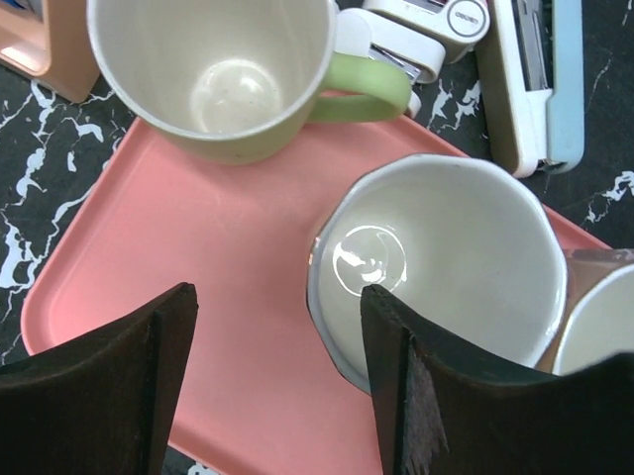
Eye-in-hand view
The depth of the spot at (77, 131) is 23.5 centimeters.
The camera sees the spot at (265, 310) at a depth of 24.2 centimeters.
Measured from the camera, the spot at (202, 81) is 23.0 centimeters away.
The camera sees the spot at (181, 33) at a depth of 19.1 centimeters.
